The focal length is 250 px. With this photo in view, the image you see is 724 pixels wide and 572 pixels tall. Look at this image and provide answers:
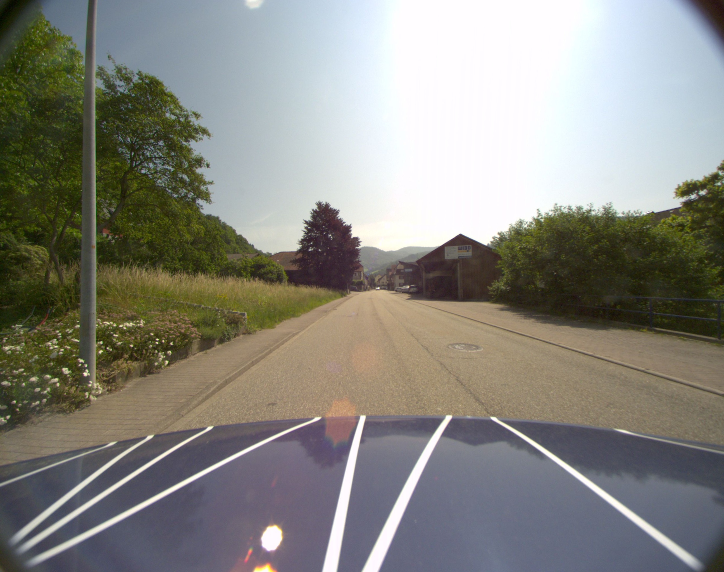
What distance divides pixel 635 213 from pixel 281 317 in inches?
648

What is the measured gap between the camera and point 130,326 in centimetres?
574

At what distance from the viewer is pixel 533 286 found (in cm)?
1911

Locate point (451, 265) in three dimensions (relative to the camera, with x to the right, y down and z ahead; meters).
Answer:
(12.76, -3.33, 36.84)

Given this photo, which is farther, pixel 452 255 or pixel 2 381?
pixel 452 255

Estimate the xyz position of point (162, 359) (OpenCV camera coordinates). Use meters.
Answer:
(-3.67, 1.29, 4.64)

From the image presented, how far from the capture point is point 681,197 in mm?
20164

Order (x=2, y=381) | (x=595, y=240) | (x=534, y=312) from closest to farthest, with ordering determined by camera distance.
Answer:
(x=2, y=381) → (x=595, y=240) → (x=534, y=312)

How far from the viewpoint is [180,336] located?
5077 mm

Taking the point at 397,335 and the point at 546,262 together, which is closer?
the point at 397,335

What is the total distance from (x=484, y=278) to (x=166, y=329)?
30279mm

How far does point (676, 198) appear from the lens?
21.9 meters

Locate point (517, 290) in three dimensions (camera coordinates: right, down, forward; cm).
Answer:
(1289, 18, 2130)

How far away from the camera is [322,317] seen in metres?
14.0

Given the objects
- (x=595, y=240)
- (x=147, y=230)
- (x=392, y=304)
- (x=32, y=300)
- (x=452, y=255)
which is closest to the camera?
(x=32, y=300)

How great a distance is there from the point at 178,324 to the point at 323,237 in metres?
31.9

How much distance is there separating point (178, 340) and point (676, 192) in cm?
3553

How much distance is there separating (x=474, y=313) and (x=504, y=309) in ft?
13.1

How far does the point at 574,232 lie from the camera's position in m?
12.1

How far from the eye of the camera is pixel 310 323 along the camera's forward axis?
38.4ft

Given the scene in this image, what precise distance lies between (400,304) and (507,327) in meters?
12.2

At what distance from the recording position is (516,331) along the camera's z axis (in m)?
9.11

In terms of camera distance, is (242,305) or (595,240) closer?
(242,305)
